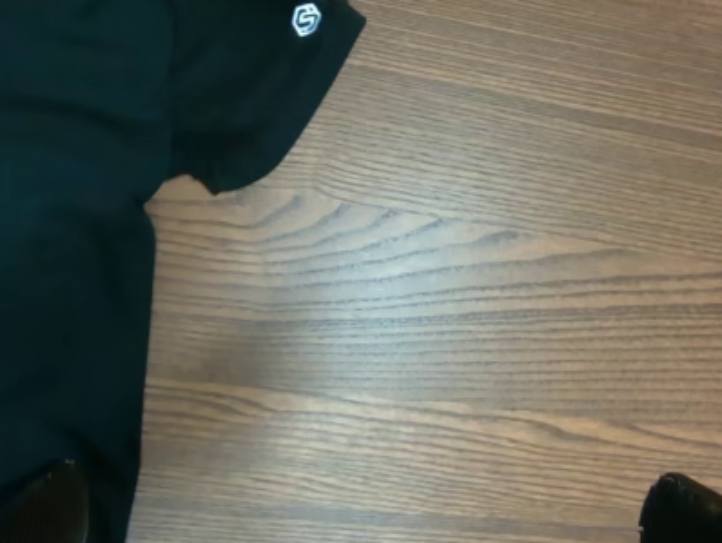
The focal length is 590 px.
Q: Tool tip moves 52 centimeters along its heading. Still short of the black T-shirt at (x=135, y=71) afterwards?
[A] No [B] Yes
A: [A]
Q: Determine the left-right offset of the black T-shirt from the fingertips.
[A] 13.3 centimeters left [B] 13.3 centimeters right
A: [A]
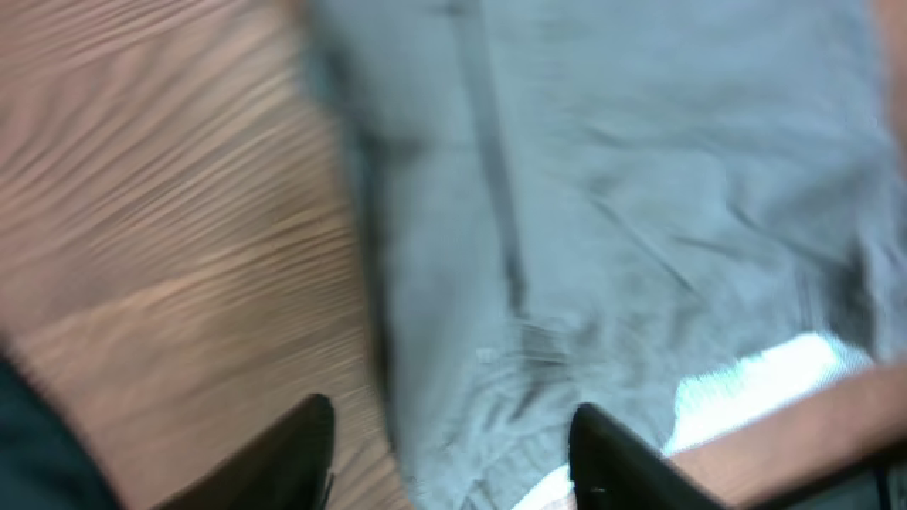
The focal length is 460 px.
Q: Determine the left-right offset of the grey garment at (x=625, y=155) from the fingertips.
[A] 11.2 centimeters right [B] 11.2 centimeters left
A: [A]
